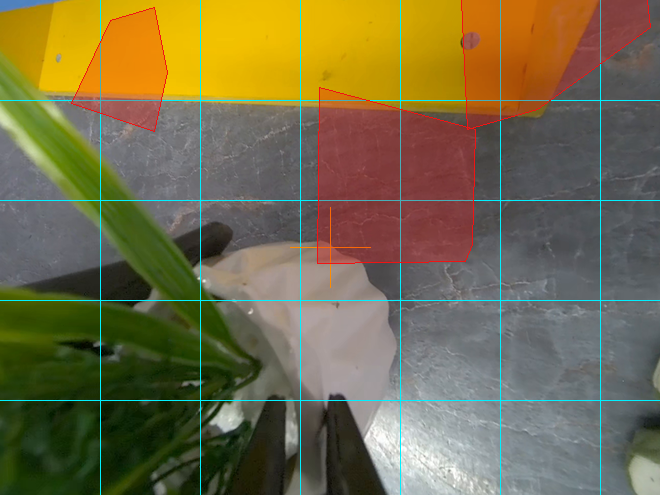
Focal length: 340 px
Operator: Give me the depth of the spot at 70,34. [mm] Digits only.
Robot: 340
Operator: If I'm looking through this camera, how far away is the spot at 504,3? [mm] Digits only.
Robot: 192
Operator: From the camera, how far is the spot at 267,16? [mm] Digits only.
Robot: 249
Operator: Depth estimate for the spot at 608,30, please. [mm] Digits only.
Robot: 185
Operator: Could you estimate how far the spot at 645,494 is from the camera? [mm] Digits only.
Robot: 172
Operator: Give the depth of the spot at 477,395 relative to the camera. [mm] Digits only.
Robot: 206
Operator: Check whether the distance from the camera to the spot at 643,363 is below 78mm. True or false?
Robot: false
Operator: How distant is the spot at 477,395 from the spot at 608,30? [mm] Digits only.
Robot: 194
